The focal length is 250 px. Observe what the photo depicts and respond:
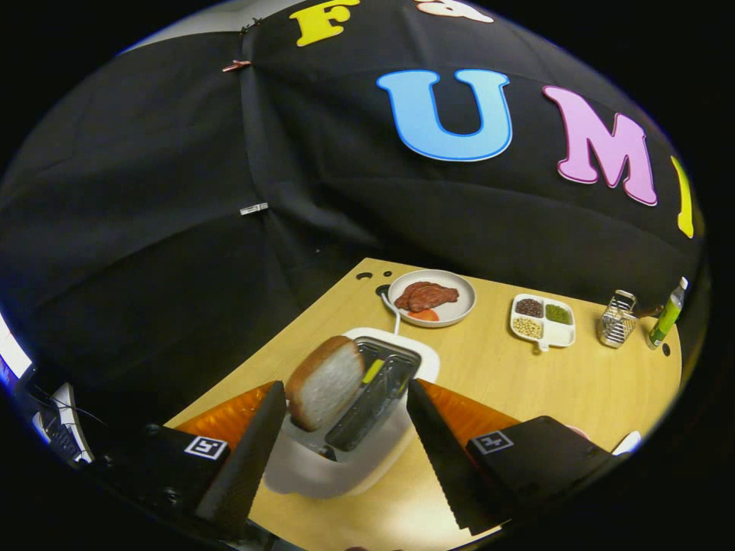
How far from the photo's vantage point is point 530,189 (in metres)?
0.497

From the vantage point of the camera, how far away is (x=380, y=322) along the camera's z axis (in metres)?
0.537

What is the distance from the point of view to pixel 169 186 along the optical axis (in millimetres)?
490

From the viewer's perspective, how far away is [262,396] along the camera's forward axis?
0.112 metres

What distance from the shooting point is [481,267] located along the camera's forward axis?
67.5cm

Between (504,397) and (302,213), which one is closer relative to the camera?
(504,397)

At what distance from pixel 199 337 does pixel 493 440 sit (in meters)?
0.827

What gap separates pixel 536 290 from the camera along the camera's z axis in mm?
565

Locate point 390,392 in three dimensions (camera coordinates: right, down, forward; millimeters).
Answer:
(23, 120, 203)

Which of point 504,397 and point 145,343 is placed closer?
point 504,397

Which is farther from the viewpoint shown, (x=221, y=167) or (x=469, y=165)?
(x=221, y=167)

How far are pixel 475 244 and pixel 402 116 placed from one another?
1.475 ft

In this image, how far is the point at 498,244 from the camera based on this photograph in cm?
61.8

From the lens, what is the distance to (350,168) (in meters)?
0.700

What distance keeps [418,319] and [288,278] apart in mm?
605

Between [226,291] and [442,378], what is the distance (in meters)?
0.685

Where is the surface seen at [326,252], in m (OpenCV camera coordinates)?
(-0.150, -0.100, 0.916)

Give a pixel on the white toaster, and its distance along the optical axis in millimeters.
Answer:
(341, 451), 146 millimeters
